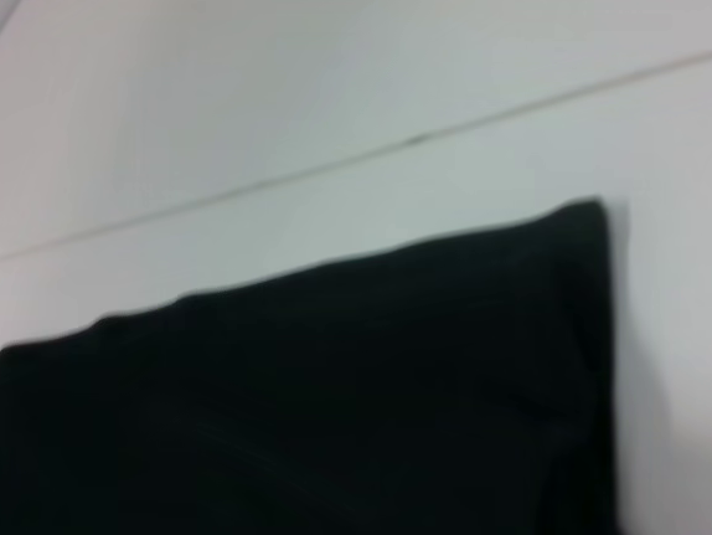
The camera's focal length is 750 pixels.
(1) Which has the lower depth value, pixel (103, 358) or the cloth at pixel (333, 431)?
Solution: the cloth at pixel (333, 431)
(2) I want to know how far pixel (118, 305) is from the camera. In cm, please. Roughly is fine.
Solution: 49 cm
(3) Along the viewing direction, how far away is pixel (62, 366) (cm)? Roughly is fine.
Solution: 46 cm
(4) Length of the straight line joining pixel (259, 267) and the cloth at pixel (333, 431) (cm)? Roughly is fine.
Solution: 13 cm
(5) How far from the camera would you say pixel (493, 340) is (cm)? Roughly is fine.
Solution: 31 cm
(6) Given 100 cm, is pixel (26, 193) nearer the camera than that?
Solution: yes
